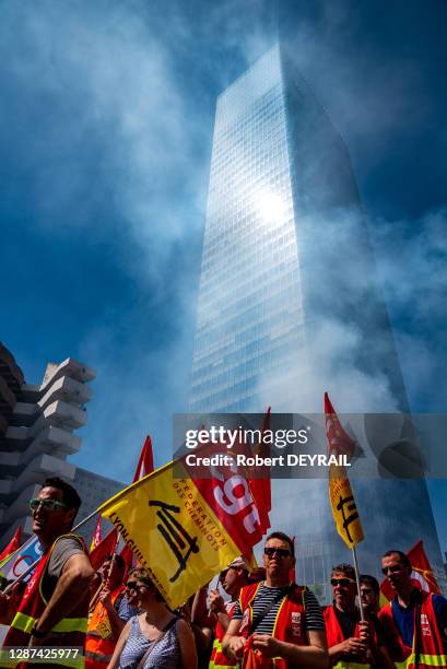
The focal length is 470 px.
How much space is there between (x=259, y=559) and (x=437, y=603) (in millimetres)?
75133

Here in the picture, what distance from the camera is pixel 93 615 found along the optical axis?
5.49 m

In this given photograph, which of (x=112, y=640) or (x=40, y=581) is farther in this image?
(x=112, y=640)

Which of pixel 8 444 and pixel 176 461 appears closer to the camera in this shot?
pixel 176 461

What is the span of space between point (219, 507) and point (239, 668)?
5.44 feet

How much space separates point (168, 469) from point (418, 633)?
2.78 meters

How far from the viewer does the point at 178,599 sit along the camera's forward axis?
3988mm

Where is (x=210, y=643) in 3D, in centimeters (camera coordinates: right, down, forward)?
(-16, 369, 567)

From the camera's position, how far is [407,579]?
4.74 meters

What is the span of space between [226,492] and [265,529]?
1061 mm

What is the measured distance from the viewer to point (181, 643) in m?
3.53

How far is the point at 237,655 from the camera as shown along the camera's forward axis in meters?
3.23

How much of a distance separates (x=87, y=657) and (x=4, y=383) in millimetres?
52583

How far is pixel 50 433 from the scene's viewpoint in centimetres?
5250

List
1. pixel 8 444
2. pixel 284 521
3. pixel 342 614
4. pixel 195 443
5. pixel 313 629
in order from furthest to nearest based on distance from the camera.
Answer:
1. pixel 284 521
2. pixel 8 444
3. pixel 195 443
4. pixel 342 614
5. pixel 313 629

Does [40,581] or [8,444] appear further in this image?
[8,444]

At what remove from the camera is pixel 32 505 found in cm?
349

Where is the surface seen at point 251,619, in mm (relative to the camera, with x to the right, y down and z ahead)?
(210, 2103, 3502)

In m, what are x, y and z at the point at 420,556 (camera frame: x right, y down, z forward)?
(3.66, 4.14, 8.82)

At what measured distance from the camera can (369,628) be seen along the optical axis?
4.17 meters

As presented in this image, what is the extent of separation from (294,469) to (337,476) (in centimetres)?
7655

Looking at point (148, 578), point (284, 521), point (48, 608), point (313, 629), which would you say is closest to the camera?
point (48, 608)

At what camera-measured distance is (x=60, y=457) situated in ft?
178
